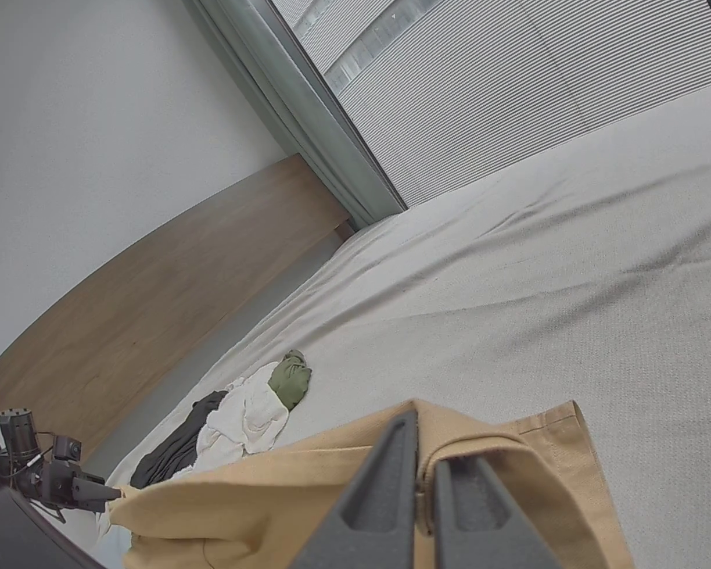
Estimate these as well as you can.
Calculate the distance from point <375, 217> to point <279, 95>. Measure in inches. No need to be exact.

about 26 in

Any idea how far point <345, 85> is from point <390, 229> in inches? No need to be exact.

about 26 in

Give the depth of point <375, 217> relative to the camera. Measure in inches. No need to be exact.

about 50 in

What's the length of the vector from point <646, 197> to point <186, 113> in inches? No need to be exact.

about 58 in

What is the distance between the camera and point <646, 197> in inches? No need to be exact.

about 9 in

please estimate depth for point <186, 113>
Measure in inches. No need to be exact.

about 42 in

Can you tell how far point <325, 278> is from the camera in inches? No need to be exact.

about 38 in

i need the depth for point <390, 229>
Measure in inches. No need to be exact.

about 39 in

